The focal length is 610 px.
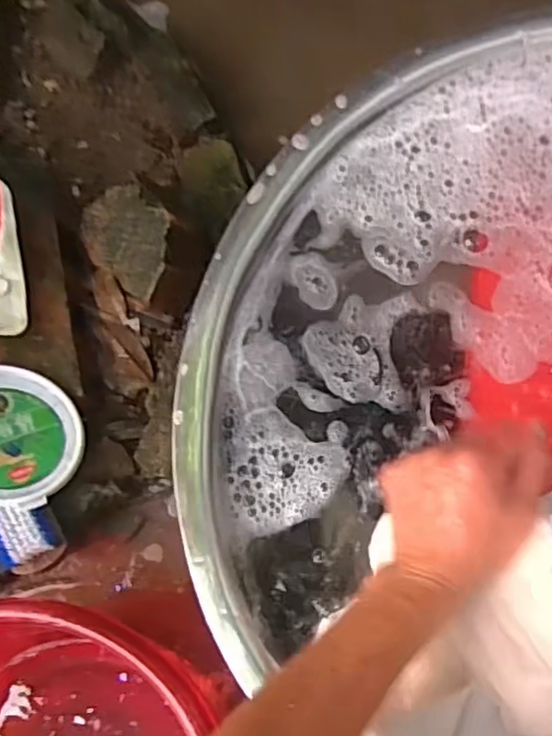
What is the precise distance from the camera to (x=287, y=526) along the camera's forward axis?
0.452 meters

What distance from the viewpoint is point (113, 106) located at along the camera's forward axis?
769 mm

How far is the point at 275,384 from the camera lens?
1.589 feet

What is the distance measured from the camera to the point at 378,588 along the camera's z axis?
32.6cm

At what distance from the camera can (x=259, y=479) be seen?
0.470 meters

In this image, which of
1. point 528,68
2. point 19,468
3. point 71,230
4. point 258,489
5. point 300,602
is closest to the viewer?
point 300,602

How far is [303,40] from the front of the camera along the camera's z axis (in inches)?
30.81

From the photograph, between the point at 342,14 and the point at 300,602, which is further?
the point at 342,14

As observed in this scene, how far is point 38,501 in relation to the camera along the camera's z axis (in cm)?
60.2

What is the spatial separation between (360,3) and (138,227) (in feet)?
1.160

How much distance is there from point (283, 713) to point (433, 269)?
343 mm

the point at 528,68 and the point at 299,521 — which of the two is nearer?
the point at 299,521

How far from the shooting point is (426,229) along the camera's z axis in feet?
1.634

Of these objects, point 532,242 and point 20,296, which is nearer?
point 532,242

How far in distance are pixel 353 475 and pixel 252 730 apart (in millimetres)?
217

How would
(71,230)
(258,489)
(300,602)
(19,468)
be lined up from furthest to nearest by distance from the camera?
(71,230), (19,468), (258,489), (300,602)

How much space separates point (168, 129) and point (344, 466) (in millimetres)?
439

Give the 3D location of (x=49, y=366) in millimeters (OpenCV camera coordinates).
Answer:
(-204, 12, 655)

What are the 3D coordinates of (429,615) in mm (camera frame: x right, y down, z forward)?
(81, 133, 303)

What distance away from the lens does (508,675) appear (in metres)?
0.294

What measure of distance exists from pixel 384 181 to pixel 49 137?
15.61 inches

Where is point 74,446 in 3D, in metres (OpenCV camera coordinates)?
(-0.179, 0.082, 0.616)

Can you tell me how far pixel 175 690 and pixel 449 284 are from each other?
1.226 feet
